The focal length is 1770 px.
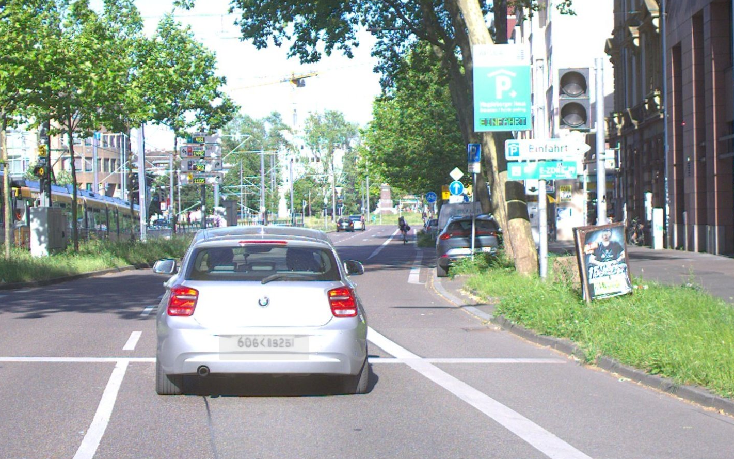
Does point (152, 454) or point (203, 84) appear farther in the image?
point (203, 84)

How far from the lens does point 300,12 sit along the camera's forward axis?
5779 centimetres

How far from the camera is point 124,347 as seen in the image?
1981 cm

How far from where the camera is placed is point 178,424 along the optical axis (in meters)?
13.1

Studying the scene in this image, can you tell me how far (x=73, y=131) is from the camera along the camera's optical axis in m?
50.7

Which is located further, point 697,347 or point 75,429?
point 697,347

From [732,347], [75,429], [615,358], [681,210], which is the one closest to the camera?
[75,429]

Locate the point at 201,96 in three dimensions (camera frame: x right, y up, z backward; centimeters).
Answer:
(-641, 513, -6847)

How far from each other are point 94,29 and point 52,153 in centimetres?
662

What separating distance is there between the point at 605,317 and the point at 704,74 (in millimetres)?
38176

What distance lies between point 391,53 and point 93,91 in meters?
22.6

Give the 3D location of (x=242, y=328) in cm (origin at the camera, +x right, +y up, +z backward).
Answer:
(-96, -76, -1368)

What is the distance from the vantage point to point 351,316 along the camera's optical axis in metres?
13.9

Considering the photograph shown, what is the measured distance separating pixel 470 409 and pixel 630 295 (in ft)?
25.8

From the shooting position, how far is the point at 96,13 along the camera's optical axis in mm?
50276

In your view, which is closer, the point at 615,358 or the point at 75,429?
the point at 75,429

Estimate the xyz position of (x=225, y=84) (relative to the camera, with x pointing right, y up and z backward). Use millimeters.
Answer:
(-5426, 5502, -67797)

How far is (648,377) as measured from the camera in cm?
1624

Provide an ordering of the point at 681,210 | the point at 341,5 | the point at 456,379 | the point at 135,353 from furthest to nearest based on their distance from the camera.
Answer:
the point at 681,210 > the point at 341,5 > the point at 135,353 > the point at 456,379

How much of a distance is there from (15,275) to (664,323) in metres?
20.7

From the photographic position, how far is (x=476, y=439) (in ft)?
39.9

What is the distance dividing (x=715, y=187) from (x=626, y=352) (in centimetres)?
3939

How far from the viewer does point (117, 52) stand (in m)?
50.3
